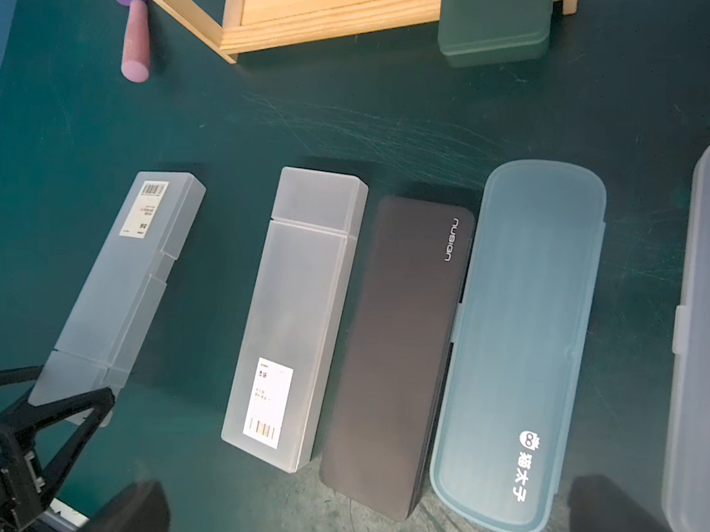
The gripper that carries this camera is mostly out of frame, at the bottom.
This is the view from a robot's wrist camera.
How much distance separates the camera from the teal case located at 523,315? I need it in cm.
I'd estimate 27.4 centimetres.
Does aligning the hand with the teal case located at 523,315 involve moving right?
Yes.
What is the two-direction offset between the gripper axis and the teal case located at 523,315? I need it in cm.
It's 10.3 centimetres right and 6.0 centimetres down in the gripper's frame.
